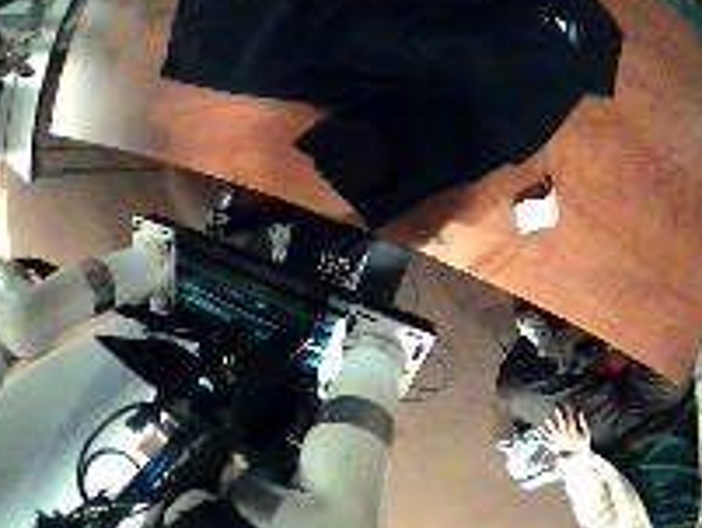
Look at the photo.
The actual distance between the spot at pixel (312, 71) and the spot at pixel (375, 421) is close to 0.38 m.
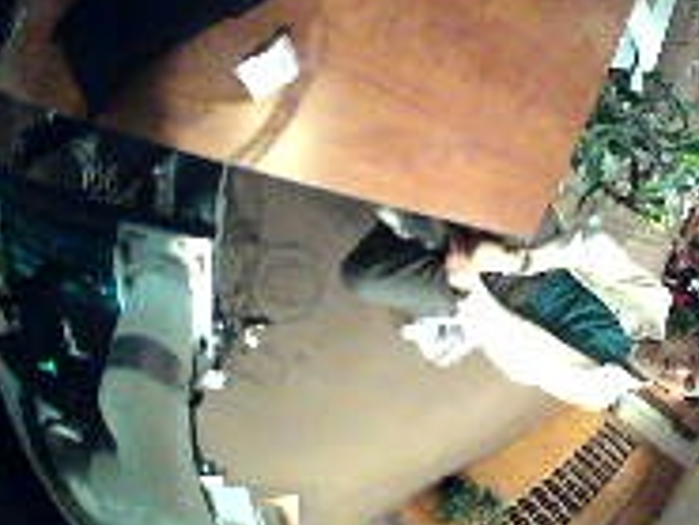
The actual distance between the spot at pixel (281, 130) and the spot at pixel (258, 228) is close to 0.87 m.
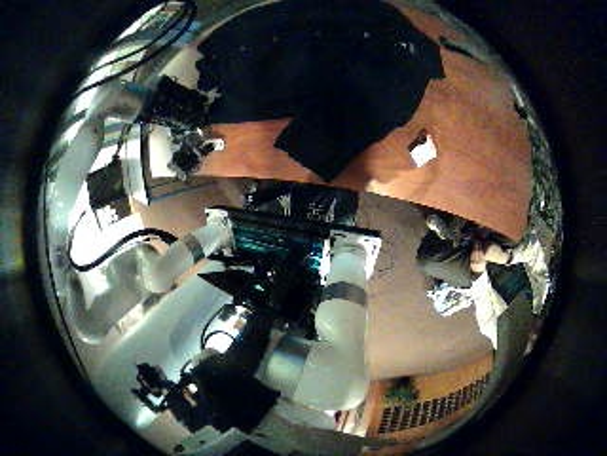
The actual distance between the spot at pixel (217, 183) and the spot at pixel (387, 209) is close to 1.55 m.
